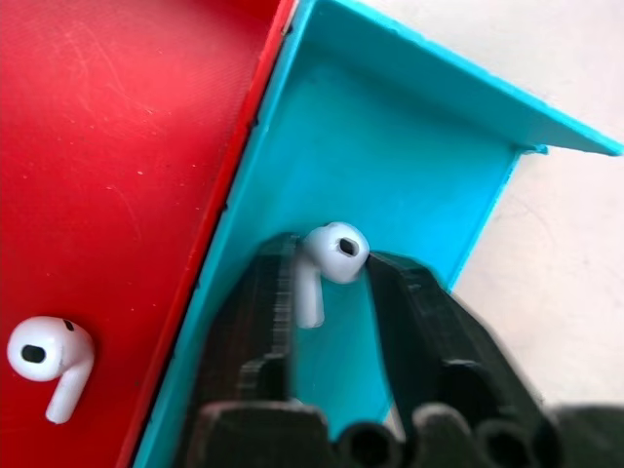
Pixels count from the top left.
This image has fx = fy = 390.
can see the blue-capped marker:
No
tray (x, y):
(127, 136)
